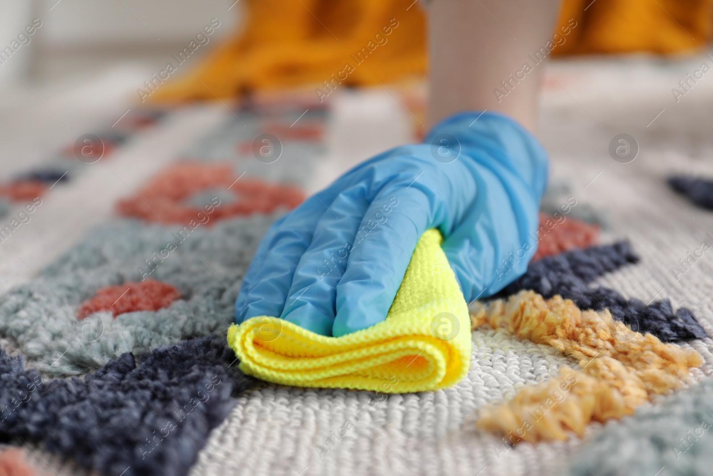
the blue rubber glove physical width:
8 centimeters
true distance the yellow microfiber cloth at (x=377, y=347) to the blue rubber glove at (x=389, y=221):
7 centimeters
distance camera to the blue rubber glove:
40 centimeters
